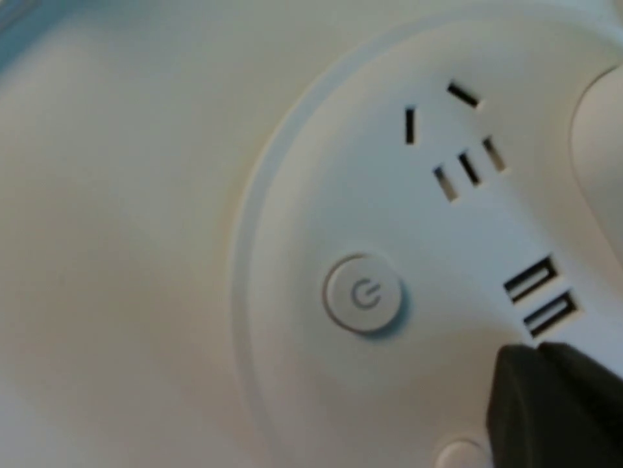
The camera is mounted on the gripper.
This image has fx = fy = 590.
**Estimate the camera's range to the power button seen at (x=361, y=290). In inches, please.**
4

